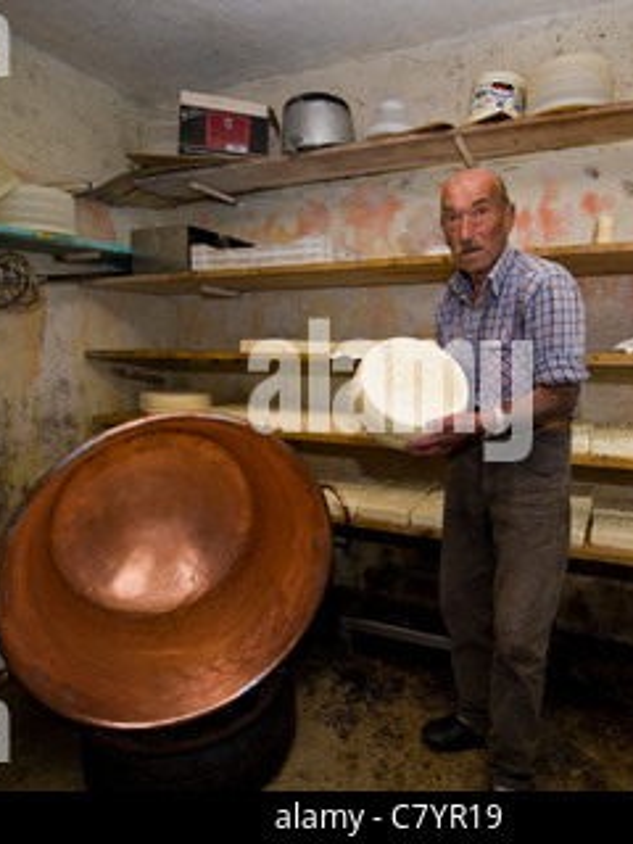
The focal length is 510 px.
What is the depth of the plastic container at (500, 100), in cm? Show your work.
Opposite edges: (471, 97), (525, 97)
Real span ≈ 25.9 cm
Apparent span = 525 - 471 = 54 px
Distance = focal length · real span / apparent span = 510 · 25.9 / 54 = 244.6 cm
